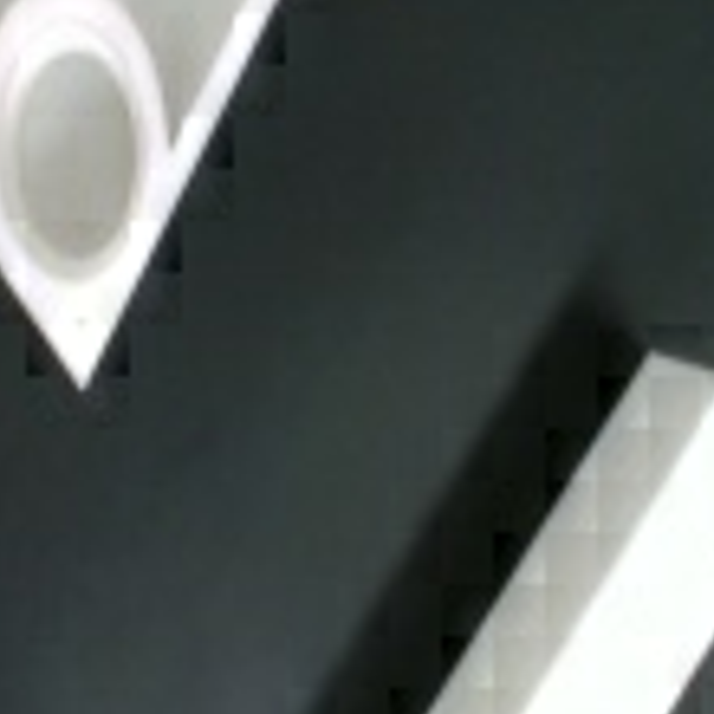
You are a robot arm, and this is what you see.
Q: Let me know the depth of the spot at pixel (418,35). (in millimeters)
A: Roughly 214 millimeters from the viewpoint.
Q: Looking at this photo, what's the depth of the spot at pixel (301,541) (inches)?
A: It's 8.4 inches away.
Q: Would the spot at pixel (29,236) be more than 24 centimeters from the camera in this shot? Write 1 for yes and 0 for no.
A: 0
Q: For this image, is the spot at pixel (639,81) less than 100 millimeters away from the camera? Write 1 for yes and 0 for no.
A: 0
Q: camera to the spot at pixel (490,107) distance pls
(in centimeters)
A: Somewhere near 21.9 centimeters.
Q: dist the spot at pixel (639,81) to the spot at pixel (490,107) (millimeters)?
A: I get 33 millimeters.
